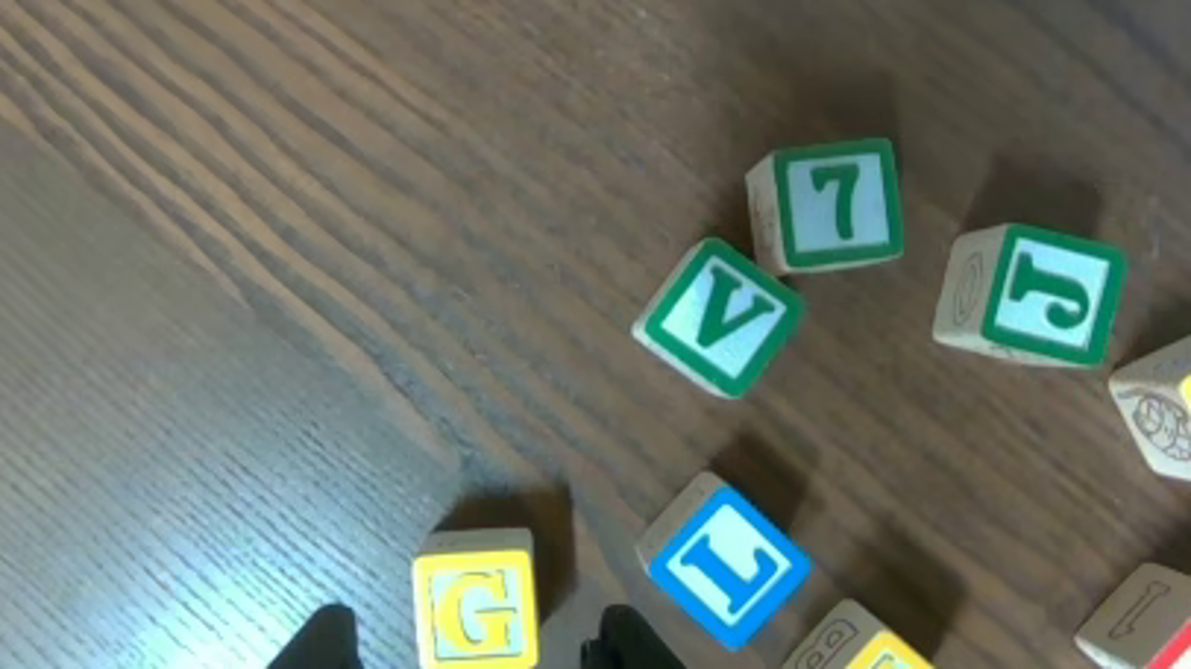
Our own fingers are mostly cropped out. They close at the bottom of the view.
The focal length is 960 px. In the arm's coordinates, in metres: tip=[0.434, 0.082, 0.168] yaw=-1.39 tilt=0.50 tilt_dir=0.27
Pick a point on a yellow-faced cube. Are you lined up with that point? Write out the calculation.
Yellow-faced cube: at (473, 567)
Spot straight below the gripper: (491, 472)
Offset right in the picture ≈ -0.004 m
Offset up in the picture ≈ -0.021 m
Picture right, in the arm's axes = (cos(yaw), sin(yaw)) = (cos(-1.39), sin(-1.39)) = (0.180, -0.984)
Picture up, in the arm's axes = (-sin(yaw), cos(yaw)) = (0.984, 0.180)
Move = offset right * picture right + offset up * picture up = -0.004 * (0.180, -0.984) + (-0.021) * (0.984, 0.180) = (-0.021, 0.000) m
New position = tip + move = (0.434, 0.082) + (-0.021, 0.000) = (0.413, 0.082) m
Length of the move = sqrt((-0.021)^2 + 0.000^2) = 0.021 m
Lined up (within 0.02 m)? 0.021 >= 0.02, so no
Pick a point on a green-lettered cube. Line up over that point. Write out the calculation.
Green-lettered cube: at (723, 318)
Spot straight below the gripper: (491, 472)
Offset right in the picture ≈ 0.058 m
Offset up in the picture ≈ 0.042 m
Picture right, in the arm's axes = (cos(yaw), sin(yaw)) = (cos(-1.39), sin(-1.39)) = (0.180, -0.984)
Picture up, in the arm's axes = (-sin(yaw), cos(yaw)) = (0.984, 0.180)
Move = offset right * picture right + offset up * picture up = 0.058 * (0.180, -0.984) + 0.042 * (0.984, 0.180) = (0.052, -0.050) m
New position = tip + move = (0.434, 0.082) + (0.052, -0.050) = (0.486, 0.032) m
Length of the move = sqrt(0.052^2 + (-0.050)^2) = 0.072 m
Lined up before the move (within 0.02 m)? 0.072 >= 0.02, so no
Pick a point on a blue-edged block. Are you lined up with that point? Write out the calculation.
Blue-edged block: at (728, 567)
Spot straight below the gripper: (491, 472)
Offset right in the picture ≈ 0.060 m
Offset up in the picture ≈ -0.019 m
Picture right, in the arm's axes = (cos(yaw), sin(yaw)) = (cos(-1.39), sin(-1.39)) = (0.180, -0.984)
Picture up, in the arm's axes = (-sin(yaw), cos(yaw)) = (0.984, 0.180)
Move = offset right * picture right + offset up * picture up = 0.060 * (0.180, -0.984) + (-0.019) * (0.984, 0.180) = (-0.008, -0.062) m
New position = tip + move = (0.434, 0.082) + (-0.008, -0.062) = (0.426, 0.020) m
Length of the move = sqrt((-0.008)^2 + (-0.062)^2) = 0.063 m
Lined up (within 0.02 m)? 0.063 >= 0.02, so no
